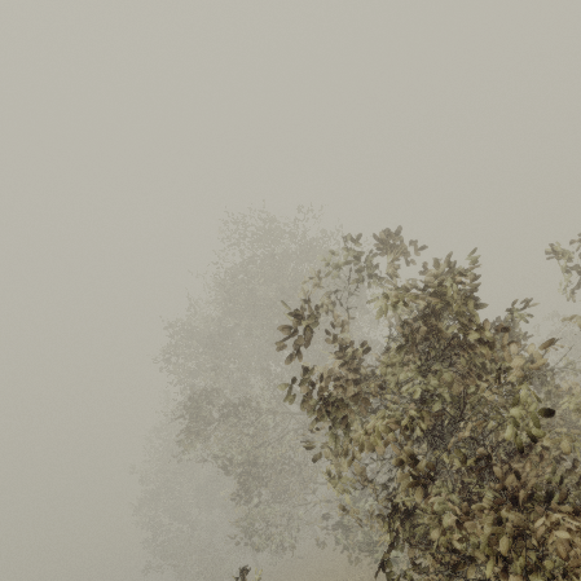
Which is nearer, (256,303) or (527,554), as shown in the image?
(527,554)

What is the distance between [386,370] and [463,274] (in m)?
1.63

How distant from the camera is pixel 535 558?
156 inches

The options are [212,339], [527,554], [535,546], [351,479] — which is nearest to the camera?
[527,554]

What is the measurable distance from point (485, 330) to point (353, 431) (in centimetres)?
354

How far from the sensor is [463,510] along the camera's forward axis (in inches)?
172

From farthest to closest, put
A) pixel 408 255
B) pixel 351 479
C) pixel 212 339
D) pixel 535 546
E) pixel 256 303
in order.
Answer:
pixel 212 339 > pixel 256 303 > pixel 408 255 > pixel 351 479 > pixel 535 546

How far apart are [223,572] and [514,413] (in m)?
34.3

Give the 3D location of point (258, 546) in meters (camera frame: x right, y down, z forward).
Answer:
(-1.22, 10.34, 16.19)

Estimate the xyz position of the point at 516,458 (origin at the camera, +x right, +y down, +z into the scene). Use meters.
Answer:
(3.30, 2.46, 5.50)

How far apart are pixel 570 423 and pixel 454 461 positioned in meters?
7.23

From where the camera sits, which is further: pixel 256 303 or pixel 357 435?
pixel 256 303

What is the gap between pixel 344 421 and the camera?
4.93 meters

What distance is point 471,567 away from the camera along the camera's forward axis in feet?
13.4

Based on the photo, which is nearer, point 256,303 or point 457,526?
point 457,526

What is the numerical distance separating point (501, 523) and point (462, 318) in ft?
7.36

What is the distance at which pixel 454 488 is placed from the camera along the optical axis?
5618 millimetres

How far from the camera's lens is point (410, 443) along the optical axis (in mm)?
4439

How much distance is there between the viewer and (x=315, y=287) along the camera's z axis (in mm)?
6599

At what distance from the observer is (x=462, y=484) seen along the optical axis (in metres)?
5.53

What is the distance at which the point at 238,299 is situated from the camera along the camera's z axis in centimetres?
2002

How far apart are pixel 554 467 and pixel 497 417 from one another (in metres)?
1.20
